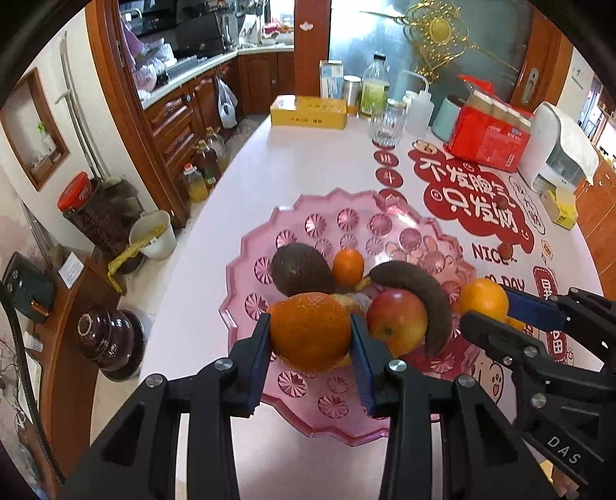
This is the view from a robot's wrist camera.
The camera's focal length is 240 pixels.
What's the distance from my viewpoint to the surface at (332, 344)? A rough figure will do. Spell it out.
ten centimetres
Checking: how far is the surface at (429, 227) from my camera right now? A rough figure will do. Spell it out.
twenty-seven centimetres
Order the surface at (471, 123) and the surface at (370, 369) by distance to the camera: which is closest?
the surface at (370, 369)
